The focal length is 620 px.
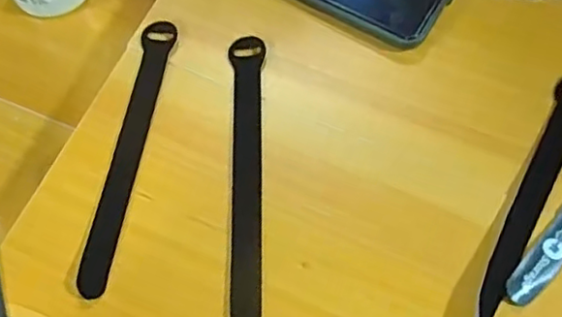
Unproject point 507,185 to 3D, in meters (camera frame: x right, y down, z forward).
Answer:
(0.144, 0.017, 0.394)

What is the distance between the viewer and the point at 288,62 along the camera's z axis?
433 mm

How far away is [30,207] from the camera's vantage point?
1.302ft

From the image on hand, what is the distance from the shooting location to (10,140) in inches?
18.48

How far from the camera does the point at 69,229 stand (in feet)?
1.274

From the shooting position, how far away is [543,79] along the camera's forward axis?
1.395 feet

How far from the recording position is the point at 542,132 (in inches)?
16.04

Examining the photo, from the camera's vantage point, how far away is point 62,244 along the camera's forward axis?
38.4 centimetres

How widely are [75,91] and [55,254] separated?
0.517ft

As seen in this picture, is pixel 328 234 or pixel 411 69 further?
pixel 411 69

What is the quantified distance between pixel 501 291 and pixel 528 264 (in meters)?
0.026

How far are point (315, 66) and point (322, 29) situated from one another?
0.031 metres

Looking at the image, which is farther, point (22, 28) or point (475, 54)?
point (22, 28)

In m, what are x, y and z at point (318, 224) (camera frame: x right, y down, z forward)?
(0.023, 0.041, 0.388)

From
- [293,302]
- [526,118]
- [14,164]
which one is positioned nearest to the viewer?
[293,302]

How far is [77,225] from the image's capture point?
0.390 meters

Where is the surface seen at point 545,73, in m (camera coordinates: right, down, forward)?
(0.182, -0.059, 0.428)

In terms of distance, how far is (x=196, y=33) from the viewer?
444 mm

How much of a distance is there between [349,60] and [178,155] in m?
0.136

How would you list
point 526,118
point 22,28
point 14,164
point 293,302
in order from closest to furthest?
point 293,302
point 526,118
point 14,164
point 22,28

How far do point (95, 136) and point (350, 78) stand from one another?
0.588 ft

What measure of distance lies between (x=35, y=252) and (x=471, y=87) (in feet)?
1.009
